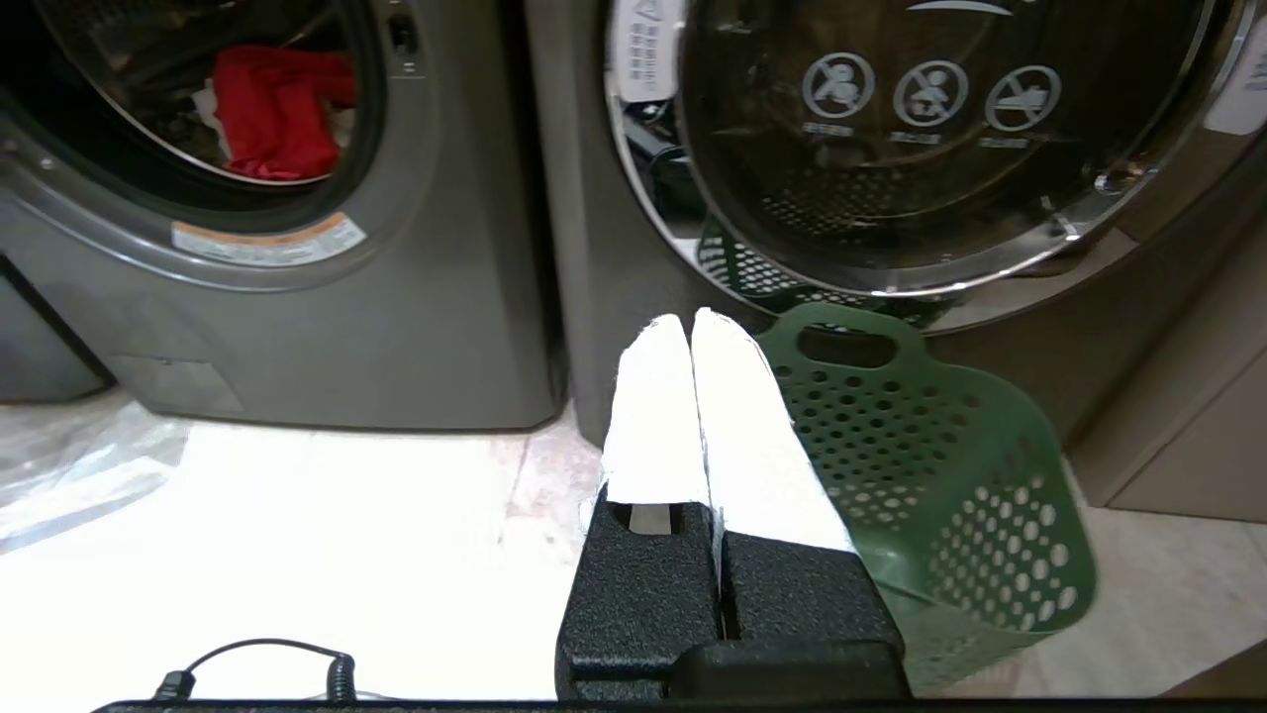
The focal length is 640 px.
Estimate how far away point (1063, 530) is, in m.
0.541
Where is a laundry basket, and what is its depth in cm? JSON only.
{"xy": [930, 442], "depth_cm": 71.2}
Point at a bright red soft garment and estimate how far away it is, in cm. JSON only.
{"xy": [274, 82], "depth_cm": 85.2}
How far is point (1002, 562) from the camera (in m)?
0.619
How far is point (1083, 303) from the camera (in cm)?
64.6
